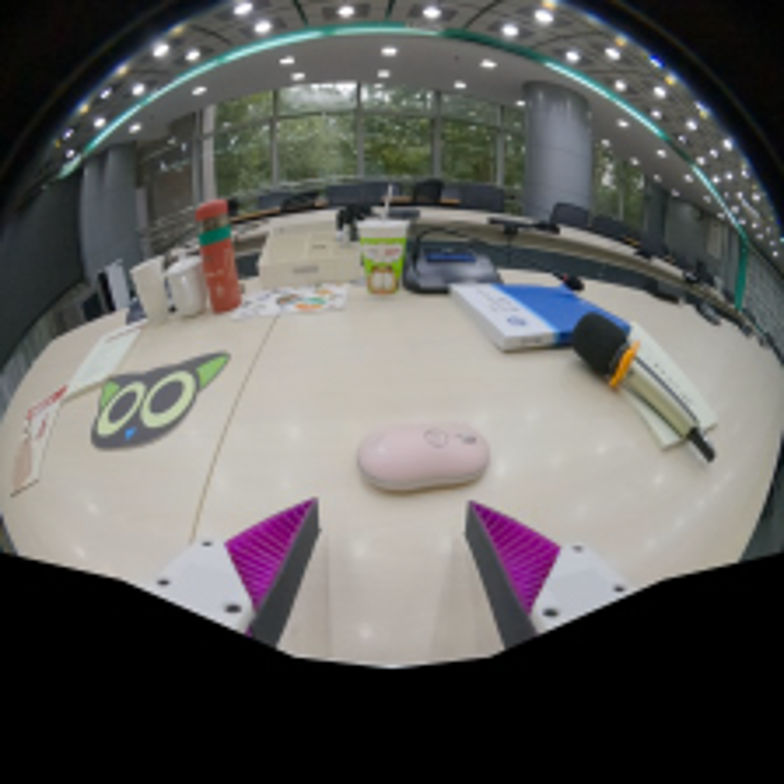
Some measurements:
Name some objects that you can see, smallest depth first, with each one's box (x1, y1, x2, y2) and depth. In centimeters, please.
black microphone: [574, 312, 714, 462], 31.7 cm
blue and white box: [452, 284, 630, 350], 41.9 cm
red bottle: [196, 200, 242, 312], 42.7 cm
white mug: [130, 256, 168, 326], 42.8 cm
white mug: [164, 256, 206, 315], 44.0 cm
green and white cup: [357, 220, 410, 294], 45.4 cm
colorful sticker sheet: [231, 284, 350, 318], 54.1 cm
black microphone: [486, 217, 560, 234], 146.6 cm

